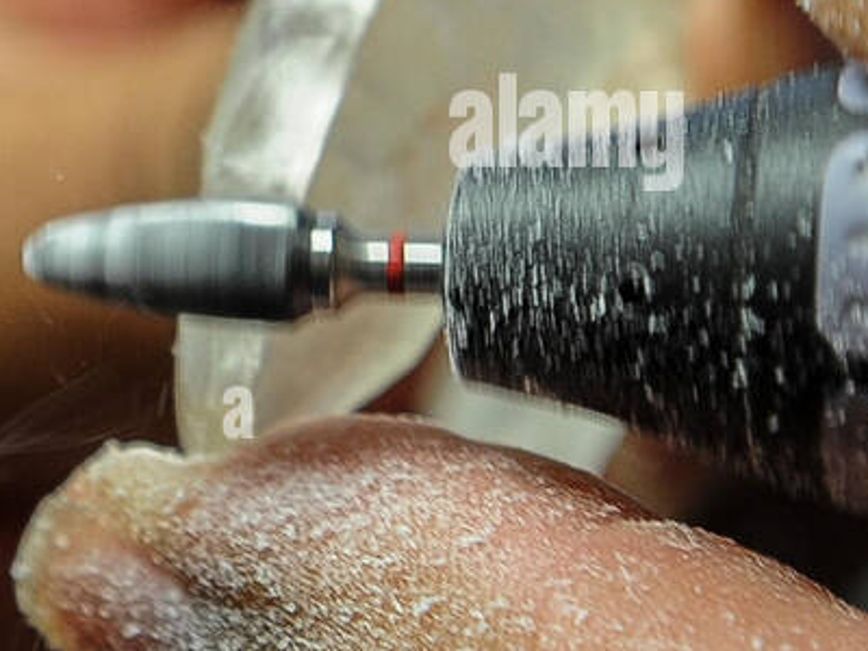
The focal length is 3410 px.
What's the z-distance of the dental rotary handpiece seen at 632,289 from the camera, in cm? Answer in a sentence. From the lens, the dental rotary handpiece seen at 632,289 is about 17.4 centimetres away.
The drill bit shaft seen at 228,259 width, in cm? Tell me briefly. The drill bit shaft seen at 228,259 measures 0.6 centimetres across.
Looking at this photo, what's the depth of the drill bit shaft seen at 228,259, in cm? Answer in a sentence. In camera coordinates, the drill bit shaft seen at 228,259 has a depth of 18.8 centimetres.
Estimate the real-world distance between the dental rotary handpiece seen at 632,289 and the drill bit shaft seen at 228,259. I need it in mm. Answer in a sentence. The dental rotary handpiece seen at 632,289 and the drill bit shaft seen at 228,259 are 26 millimetres apart.
